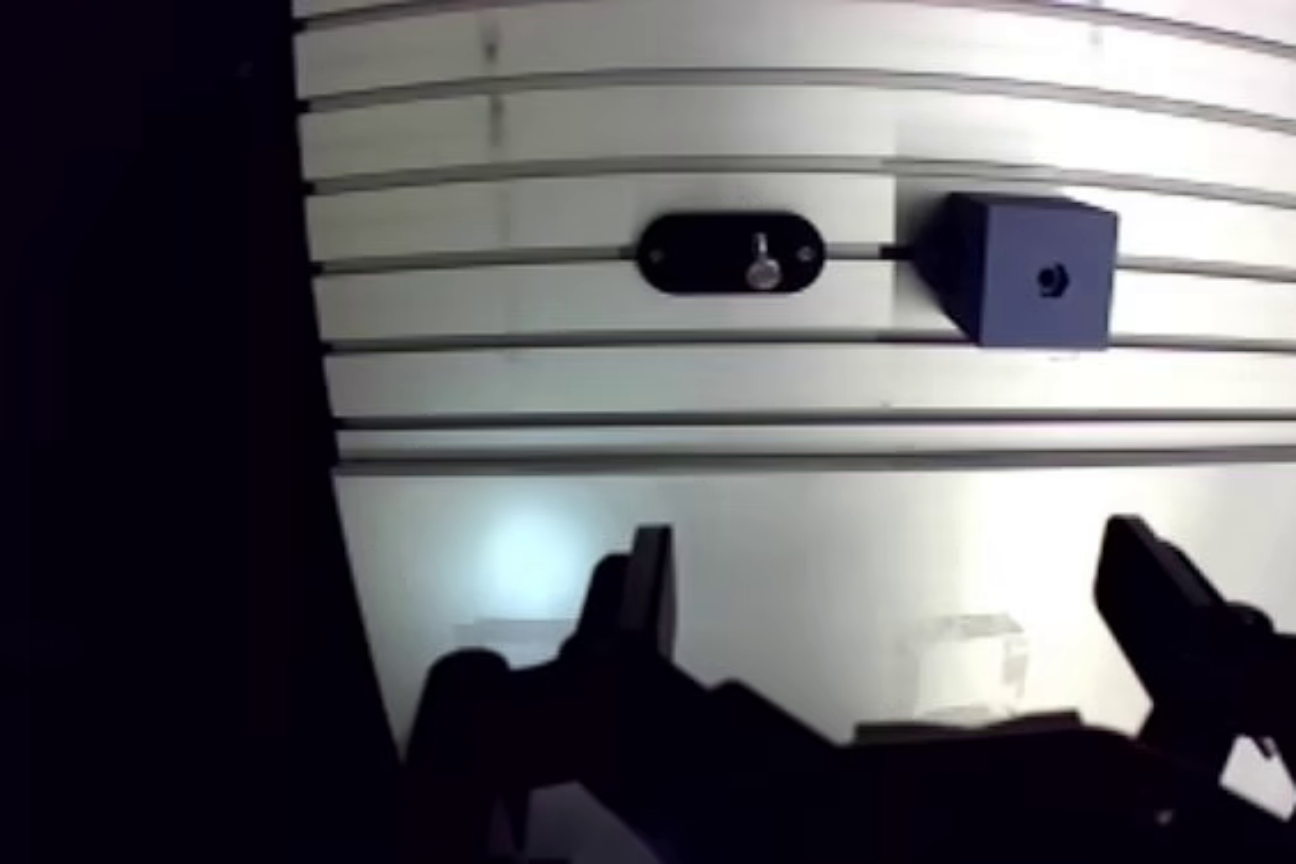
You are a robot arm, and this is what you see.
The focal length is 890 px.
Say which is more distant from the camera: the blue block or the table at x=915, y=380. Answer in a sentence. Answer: Comparing how far the blue block and the table are from the camera, the farther is the table.
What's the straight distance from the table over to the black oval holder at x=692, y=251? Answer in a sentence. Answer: The Euclidean distance from the table to the black oval holder measures 0.154 m.
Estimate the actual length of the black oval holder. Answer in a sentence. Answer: Lengthwise, the black oval holder comes in at around 0.107 m.
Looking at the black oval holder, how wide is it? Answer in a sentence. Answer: The span of the black oval holder from edge to edge is 0.045 m.
